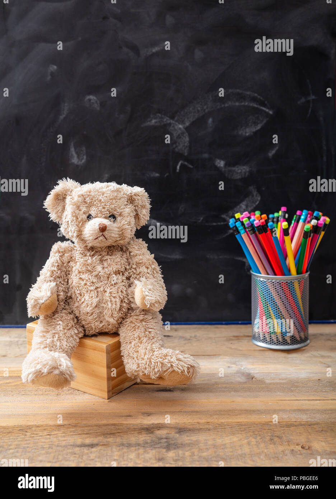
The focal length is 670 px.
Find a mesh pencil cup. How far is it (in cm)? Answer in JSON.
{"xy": [280, 311], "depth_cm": 95.1}
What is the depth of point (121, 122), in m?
1.03
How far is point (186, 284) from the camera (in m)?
1.06
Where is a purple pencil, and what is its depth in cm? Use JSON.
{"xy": [259, 247], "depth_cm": 94.8}
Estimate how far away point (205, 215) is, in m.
1.05
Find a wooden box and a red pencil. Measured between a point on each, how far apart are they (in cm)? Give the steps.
Wooden box: pixel (96, 364), depth: about 82.0 cm
Red pencil: pixel (272, 249), depth: about 94.7 cm
Difference across the image: about 27.5 cm
Depth difference = 94.7 - 82.0 = 12.7 cm
Total distance = sqrt(difference across the image^2 + depth difference^2) = sqrt(27.5^2 + 12.7^2) = 30.3 cm
